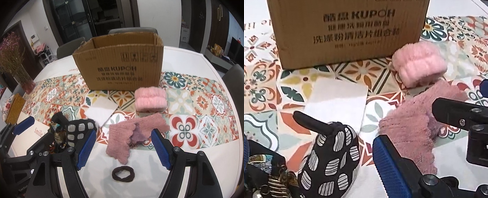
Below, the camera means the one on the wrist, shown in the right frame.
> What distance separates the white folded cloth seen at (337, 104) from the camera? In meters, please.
Depth: 0.282 m.
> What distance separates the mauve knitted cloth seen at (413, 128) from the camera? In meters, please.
Depth: 0.255 m.
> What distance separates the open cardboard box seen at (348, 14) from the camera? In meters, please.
Depth: 0.262 m.
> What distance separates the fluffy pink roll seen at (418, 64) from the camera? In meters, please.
Depth: 0.291 m.
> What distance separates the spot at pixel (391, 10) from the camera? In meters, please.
Depth: 0.279 m.
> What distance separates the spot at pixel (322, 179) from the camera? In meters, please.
Depth: 0.177 m.
